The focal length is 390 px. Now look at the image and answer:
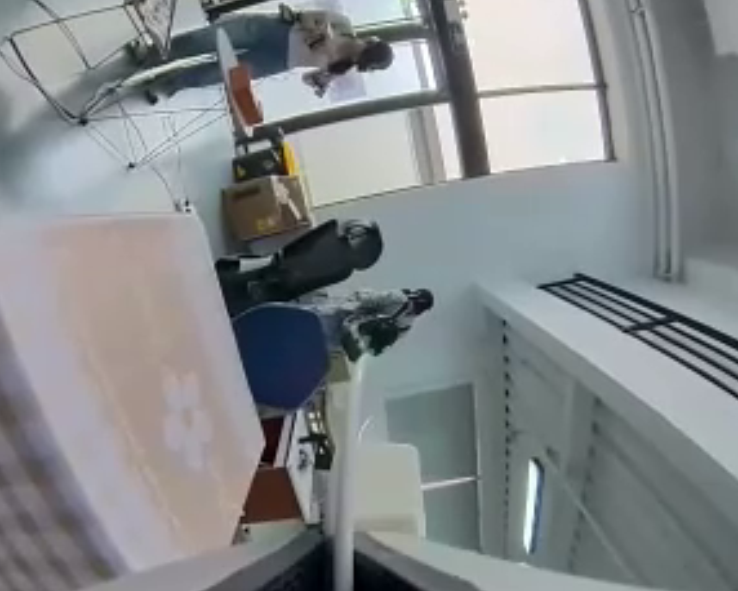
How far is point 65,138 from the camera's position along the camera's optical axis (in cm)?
121.5

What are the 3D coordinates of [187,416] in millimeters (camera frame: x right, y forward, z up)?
(-300, 578, -198)

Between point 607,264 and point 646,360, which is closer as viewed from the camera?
point 646,360

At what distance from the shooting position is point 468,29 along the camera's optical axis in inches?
152.09

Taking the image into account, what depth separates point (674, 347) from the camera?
2530 millimetres

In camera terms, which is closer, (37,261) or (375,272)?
(37,261)

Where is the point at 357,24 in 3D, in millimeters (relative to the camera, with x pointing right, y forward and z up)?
(-70, 3780, 2886)

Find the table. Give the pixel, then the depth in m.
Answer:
[81,383], 0.353 m

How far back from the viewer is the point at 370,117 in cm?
406.2

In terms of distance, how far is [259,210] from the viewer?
3197 millimetres

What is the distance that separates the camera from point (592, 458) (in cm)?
266.8

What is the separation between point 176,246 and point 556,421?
3.504 meters

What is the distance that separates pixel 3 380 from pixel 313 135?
4.189m

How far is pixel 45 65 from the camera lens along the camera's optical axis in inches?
43.42

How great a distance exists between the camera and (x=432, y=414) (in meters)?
4.609

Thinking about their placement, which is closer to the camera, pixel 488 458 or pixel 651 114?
pixel 651 114

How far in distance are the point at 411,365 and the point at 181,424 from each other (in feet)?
13.162

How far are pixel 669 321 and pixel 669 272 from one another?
1.674 metres

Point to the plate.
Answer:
[344,535]
